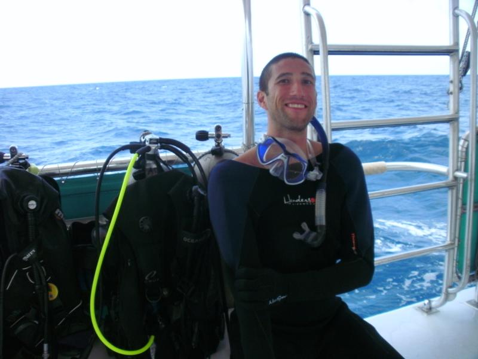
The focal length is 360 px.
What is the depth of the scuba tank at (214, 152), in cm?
145.9
